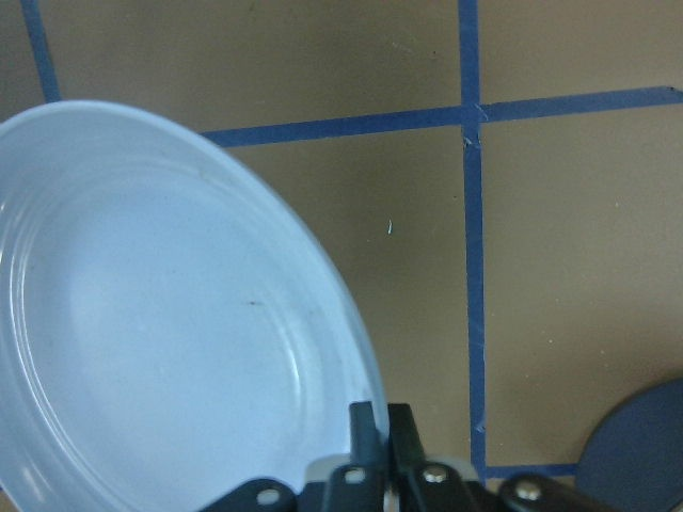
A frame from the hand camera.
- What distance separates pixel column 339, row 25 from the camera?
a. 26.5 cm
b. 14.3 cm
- a
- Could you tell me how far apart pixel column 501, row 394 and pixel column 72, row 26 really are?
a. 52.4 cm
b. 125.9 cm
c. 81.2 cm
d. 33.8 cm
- d
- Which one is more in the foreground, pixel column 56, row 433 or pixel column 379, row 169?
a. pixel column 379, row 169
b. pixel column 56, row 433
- b
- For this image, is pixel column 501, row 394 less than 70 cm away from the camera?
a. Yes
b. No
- a
